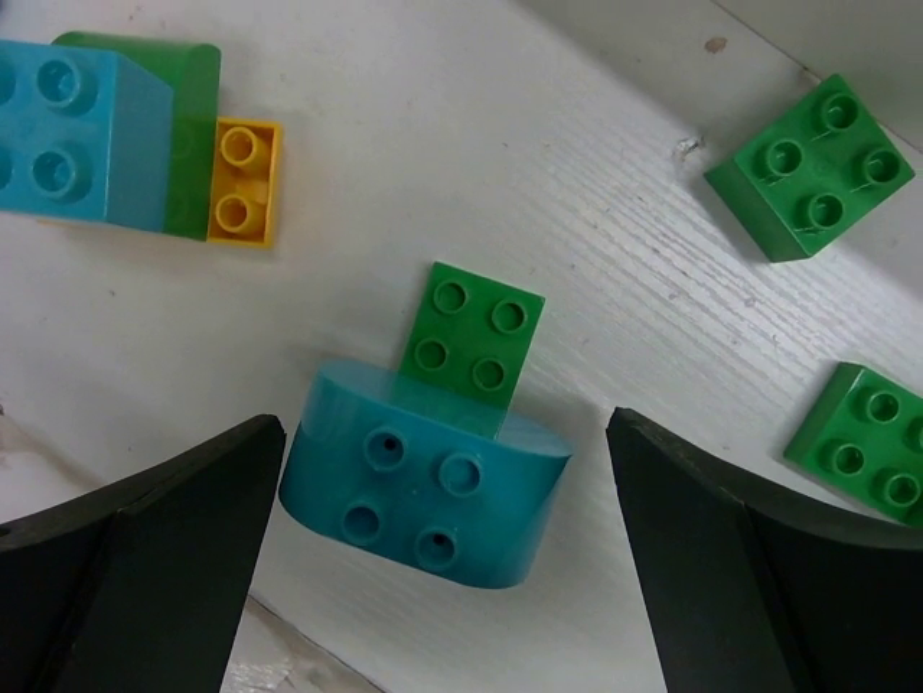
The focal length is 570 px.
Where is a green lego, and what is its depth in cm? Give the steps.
Location: (822, 166)
Edge pixels: (772, 126), (850, 225)
Apparent size = √((850 − 772)² + (225 − 126)²) = 126 px
Physical size ≈ 3.0 cm
Depth = focal length × physical size / apparent size = 570 × 3.0 / 126 = 13.6 cm
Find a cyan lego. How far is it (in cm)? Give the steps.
Location: (84, 114)
Edge pixels: (73, 220), (90, 49)
Apparent size = √((90 − 73)² + (220 − 49)²) = 172 px
Physical size ≈ 3.1 cm
Depth = focal length × physical size / apparent size = 570 × 3.1 / 172 = 10.3 cm
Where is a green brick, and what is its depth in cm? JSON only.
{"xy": [860, 436], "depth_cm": 14.9}
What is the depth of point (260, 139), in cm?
14.1
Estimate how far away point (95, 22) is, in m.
0.158
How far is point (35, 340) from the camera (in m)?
0.167
